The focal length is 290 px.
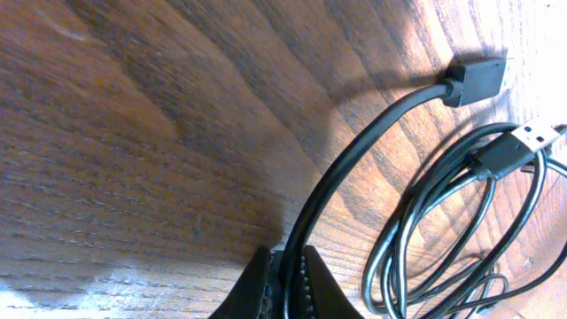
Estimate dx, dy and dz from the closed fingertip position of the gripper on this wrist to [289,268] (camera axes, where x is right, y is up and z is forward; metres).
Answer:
(0.002, 0.002, -0.011)

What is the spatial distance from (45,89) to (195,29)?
1.06 inches

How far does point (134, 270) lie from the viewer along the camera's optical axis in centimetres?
7.2

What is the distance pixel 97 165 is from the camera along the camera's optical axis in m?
0.056

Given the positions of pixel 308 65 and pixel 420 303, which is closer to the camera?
pixel 308 65

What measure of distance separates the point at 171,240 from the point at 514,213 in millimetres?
294

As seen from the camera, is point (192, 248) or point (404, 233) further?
point (404, 233)

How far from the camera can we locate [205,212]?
75 mm

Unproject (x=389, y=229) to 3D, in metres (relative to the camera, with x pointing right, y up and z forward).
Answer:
(0.048, -0.032, 0.134)

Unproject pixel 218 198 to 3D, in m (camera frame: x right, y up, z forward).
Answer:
(-0.018, -0.010, 0.075)

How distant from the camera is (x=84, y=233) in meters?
0.061

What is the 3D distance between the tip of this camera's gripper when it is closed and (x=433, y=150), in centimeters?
8.0

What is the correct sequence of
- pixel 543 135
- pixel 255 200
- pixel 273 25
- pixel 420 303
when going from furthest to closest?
pixel 420 303 > pixel 543 135 > pixel 255 200 > pixel 273 25

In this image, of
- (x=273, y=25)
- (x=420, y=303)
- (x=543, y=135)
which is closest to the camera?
(x=273, y=25)

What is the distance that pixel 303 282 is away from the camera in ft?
0.249

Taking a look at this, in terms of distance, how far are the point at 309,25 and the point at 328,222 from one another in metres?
0.069

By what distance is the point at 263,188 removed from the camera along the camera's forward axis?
0.269 ft

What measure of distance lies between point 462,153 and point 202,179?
11.5 cm

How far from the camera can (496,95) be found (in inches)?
4.74

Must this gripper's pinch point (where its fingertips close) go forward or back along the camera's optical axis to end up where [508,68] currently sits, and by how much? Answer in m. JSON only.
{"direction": "forward", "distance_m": 0.021}

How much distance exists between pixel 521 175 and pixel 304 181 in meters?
0.208

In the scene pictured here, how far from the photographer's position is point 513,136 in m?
0.123

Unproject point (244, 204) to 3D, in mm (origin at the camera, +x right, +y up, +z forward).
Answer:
(-12, -12, 81)

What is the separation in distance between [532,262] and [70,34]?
26.49 inches

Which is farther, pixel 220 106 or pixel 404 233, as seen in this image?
pixel 404 233

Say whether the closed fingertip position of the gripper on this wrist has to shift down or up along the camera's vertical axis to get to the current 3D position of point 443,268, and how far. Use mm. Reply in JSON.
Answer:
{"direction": "down", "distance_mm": 43}

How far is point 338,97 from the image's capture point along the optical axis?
8.1 centimetres
